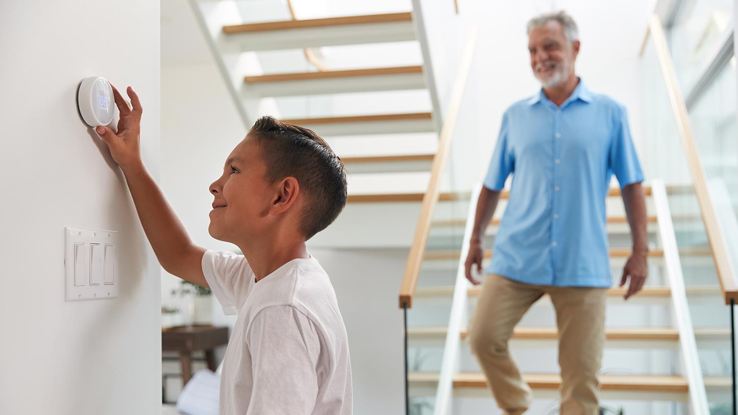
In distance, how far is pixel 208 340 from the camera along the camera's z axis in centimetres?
548

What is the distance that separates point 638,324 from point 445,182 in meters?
2.02

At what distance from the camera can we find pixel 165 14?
208 inches

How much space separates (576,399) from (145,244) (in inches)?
65.2

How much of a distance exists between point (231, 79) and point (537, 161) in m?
1.65

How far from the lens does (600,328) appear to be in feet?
7.70

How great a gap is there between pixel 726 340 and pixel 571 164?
874 mm

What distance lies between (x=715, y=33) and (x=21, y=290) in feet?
11.2

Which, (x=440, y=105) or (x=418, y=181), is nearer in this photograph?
(x=440, y=105)

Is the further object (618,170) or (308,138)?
(618,170)

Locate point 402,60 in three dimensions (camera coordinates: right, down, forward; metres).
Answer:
(0.27, -1.20, 5.65)

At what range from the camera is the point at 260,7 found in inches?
136

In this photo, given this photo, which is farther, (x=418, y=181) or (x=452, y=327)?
(x=418, y=181)

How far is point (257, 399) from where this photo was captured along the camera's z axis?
876 millimetres

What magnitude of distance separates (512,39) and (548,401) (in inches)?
106

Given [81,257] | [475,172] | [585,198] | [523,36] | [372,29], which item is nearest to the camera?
[81,257]

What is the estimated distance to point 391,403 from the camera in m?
4.86

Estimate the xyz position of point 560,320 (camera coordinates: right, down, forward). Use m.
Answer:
(0.66, 0.39, 2.39)

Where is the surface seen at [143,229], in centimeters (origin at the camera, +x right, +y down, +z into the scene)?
(-41, 4, 126)

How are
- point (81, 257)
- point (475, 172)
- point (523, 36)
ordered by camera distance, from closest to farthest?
point (81, 257) → point (475, 172) → point (523, 36)

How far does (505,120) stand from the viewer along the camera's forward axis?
8.76 feet

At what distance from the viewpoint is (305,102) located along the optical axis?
152 inches

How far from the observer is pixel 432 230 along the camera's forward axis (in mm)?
2814
